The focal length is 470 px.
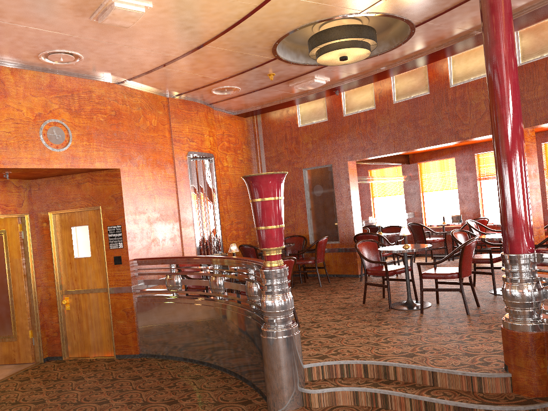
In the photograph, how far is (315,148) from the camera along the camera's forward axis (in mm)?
8771

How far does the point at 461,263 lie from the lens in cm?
513

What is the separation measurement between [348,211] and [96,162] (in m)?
4.39

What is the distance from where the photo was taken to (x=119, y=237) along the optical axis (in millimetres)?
6122

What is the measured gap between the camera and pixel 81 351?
6397mm

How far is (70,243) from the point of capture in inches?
252

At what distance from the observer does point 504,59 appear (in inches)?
130

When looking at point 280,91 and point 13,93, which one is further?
point 280,91

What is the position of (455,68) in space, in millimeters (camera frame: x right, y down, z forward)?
(2611, -2059, 6818)

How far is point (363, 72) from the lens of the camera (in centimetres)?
696

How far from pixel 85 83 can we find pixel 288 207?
452 centimetres

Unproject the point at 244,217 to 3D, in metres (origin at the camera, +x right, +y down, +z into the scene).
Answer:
(-0.54, 0.09, 8.85)

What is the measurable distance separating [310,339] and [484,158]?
6447mm

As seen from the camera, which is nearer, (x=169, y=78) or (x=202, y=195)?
(x=169, y=78)

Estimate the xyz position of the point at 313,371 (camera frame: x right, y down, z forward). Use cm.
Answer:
(34, 134, 400)

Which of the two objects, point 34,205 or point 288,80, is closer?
point 34,205

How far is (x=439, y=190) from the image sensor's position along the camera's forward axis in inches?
398

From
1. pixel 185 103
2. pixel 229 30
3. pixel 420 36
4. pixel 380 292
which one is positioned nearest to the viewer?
pixel 229 30

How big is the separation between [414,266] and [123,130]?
5837mm

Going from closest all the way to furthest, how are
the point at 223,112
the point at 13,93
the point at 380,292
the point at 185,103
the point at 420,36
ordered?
the point at 13,93 < the point at 420,36 < the point at 380,292 < the point at 185,103 < the point at 223,112

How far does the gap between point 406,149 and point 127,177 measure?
427 centimetres

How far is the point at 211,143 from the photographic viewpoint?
7.90 meters

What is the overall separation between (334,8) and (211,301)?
11.0 feet
